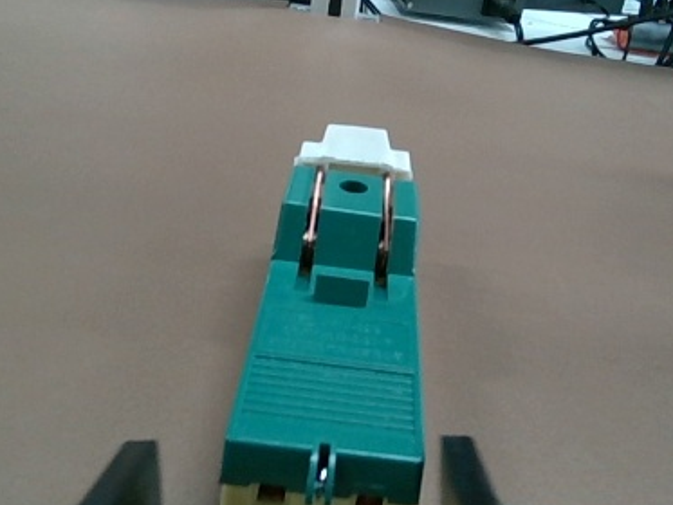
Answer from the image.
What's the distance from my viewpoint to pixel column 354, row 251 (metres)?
0.200 metres

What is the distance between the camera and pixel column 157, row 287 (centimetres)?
23.4 centimetres

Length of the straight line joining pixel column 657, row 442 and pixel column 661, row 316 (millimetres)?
70 millimetres

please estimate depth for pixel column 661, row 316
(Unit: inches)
10.1 inches

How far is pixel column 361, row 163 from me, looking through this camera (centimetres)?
22.5 centimetres

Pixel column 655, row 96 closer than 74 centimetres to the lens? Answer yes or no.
yes

